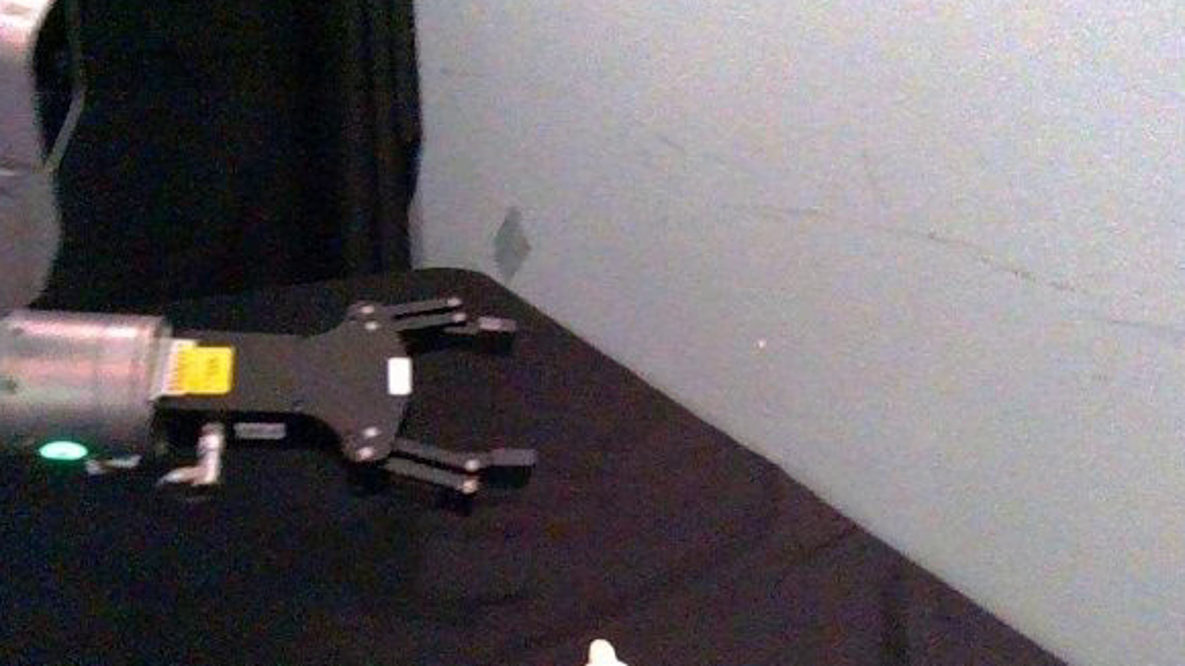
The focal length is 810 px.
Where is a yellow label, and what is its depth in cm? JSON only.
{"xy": [205, 368], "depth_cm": 31.8}
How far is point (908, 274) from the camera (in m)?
0.439
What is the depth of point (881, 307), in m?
0.458
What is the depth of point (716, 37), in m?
0.512
